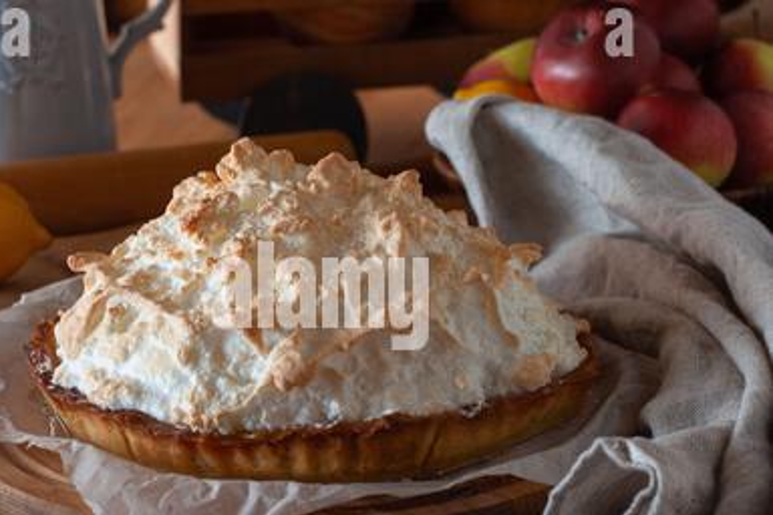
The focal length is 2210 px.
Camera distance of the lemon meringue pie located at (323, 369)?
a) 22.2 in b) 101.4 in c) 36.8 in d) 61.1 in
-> c
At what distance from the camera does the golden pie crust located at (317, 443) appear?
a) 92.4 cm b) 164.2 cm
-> a
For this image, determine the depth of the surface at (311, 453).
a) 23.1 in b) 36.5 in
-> b
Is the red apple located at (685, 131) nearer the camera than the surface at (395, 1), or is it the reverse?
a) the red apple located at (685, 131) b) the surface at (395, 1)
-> a
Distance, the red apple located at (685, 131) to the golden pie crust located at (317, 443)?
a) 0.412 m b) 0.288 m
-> a
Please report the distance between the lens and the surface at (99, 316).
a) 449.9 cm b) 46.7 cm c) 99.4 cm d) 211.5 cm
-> c
